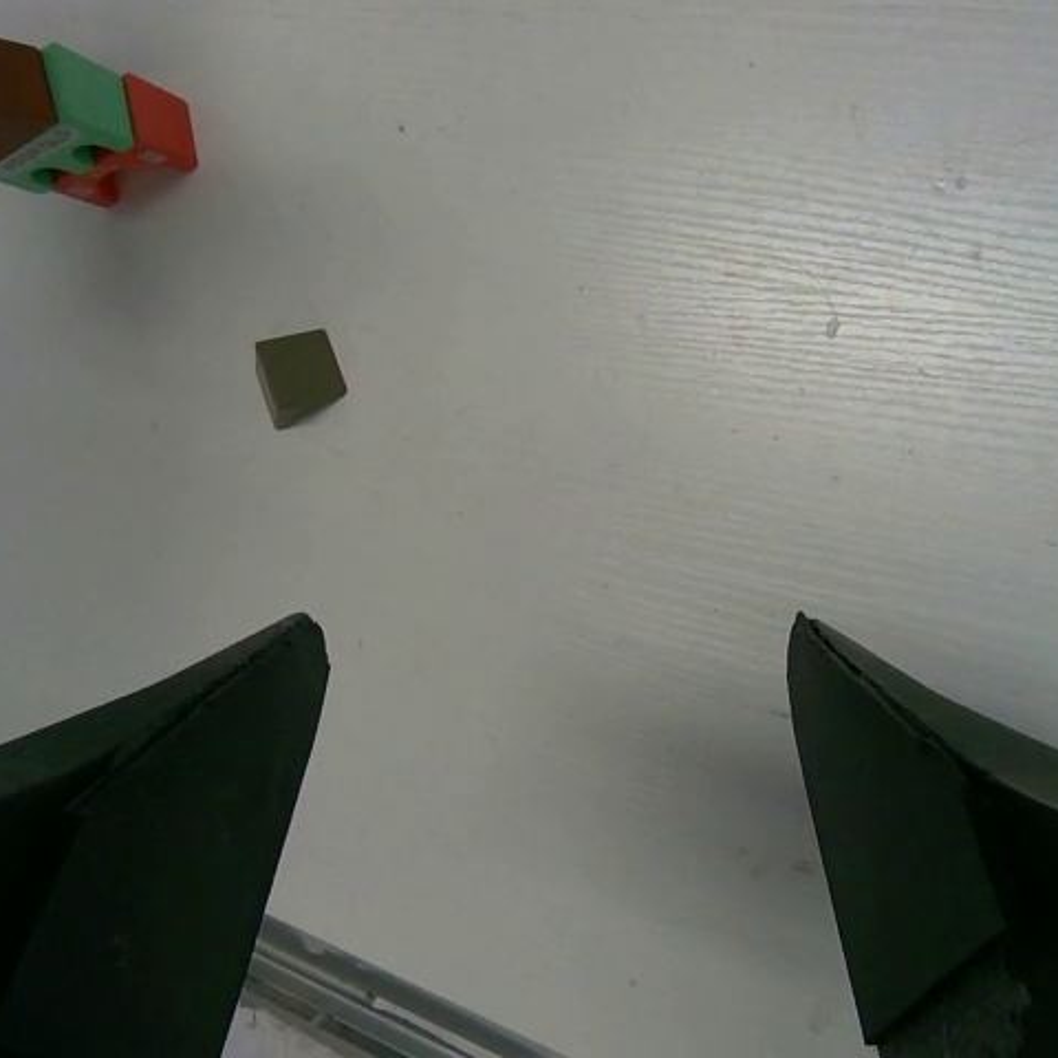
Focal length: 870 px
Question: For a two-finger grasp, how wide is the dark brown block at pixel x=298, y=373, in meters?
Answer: 0.030 m

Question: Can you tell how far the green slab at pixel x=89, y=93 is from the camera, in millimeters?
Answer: 328 mm

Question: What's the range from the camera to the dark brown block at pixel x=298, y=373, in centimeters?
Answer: 34.4 cm

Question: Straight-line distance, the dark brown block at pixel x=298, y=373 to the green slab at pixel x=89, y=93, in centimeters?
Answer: 13.1 cm

